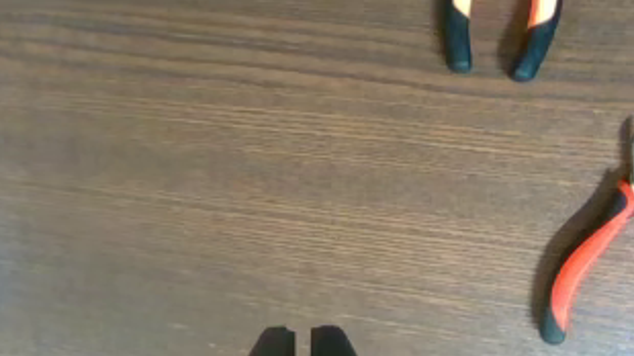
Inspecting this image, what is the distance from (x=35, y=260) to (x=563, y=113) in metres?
0.292

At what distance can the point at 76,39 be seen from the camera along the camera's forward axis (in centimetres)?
36.7

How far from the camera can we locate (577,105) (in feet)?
1.068

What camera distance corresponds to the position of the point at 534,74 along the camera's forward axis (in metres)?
0.327

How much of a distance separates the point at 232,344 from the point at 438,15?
201 mm

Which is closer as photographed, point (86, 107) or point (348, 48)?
point (348, 48)

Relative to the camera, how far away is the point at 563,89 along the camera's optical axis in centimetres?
32.6

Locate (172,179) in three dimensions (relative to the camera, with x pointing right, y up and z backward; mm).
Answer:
(-78, 0, -358)

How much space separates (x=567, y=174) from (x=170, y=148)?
0.668ft

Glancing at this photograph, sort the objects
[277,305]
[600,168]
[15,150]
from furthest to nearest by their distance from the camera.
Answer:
[15,150] > [277,305] > [600,168]

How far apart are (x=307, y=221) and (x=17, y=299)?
0.172 meters

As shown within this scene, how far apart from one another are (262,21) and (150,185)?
0.353ft

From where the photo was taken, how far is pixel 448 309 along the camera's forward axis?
0.336 m

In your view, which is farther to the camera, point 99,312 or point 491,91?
point 99,312

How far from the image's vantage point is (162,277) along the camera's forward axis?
0.359 meters

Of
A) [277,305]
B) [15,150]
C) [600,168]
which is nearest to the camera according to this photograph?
[600,168]

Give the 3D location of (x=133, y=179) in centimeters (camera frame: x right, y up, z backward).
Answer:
(-10.0, 0.0, -36.2)

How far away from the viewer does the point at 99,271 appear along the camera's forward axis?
0.365 meters

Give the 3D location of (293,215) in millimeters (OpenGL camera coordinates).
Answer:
(-13, -19, -348)

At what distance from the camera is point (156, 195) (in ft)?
1.180

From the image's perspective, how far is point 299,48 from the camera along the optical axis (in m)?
0.347

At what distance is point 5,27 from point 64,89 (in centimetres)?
5.4
